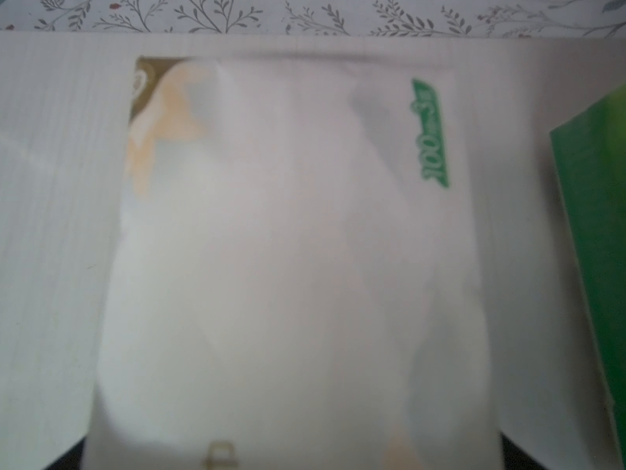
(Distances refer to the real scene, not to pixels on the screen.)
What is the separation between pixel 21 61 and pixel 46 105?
0.031 meters

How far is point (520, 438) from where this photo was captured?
10.9 centimetres

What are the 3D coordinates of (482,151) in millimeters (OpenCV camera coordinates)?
(81, -37, 132)

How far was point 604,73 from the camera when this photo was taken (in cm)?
14.5

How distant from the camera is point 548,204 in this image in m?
0.129

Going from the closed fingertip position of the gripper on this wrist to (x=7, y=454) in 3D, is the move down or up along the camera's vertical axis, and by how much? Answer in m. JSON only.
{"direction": "down", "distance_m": 0.029}

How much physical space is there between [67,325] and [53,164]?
7.2 centimetres

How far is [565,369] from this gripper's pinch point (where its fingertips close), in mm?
109

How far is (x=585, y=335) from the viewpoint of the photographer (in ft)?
0.386

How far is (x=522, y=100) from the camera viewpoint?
139 millimetres

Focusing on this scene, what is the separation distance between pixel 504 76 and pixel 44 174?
232 mm

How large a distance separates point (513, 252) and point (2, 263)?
0.226 metres

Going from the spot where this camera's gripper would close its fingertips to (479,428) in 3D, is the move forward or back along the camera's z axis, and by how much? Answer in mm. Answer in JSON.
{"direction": "back", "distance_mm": 39}

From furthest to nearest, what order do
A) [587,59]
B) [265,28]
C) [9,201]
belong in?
[265,28], [587,59], [9,201]

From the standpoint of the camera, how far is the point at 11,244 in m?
0.108

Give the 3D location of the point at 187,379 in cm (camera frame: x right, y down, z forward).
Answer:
(-2.4, 2.5, 4.9)

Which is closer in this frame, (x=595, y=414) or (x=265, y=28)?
(x=595, y=414)

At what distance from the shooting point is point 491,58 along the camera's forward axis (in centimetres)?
14.3

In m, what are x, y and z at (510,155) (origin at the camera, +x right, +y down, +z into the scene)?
(0.093, -0.035, 0.132)

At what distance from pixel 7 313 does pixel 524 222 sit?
0.753 ft

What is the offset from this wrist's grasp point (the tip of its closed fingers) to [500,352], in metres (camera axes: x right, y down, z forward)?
(0.083, -0.004, 0.018)

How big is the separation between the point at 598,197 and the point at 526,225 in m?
0.024

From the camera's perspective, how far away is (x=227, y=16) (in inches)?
8.52

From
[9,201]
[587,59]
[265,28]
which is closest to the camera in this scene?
[9,201]

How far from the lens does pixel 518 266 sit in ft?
0.400

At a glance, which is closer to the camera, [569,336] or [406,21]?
[569,336]
